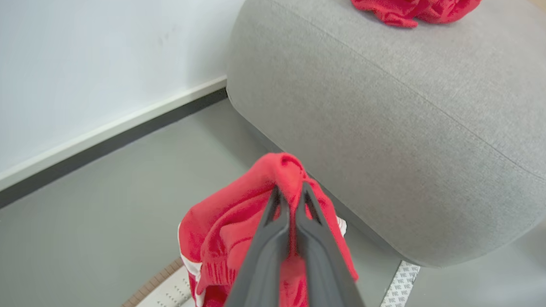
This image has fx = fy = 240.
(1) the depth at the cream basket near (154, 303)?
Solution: 0.278m
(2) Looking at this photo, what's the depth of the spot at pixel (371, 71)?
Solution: 0.311m
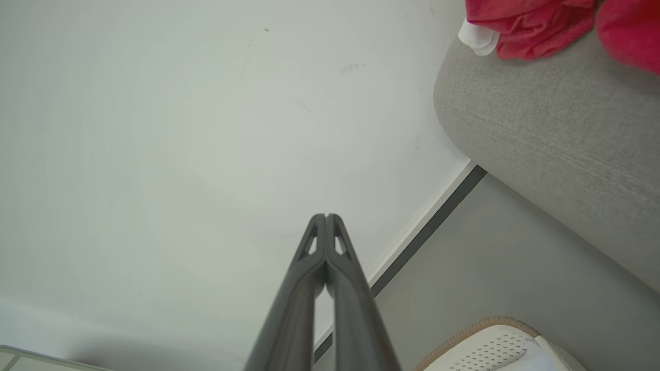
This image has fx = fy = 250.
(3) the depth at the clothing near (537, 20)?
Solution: 0.174m
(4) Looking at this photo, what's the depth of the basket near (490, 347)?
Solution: 0.382m
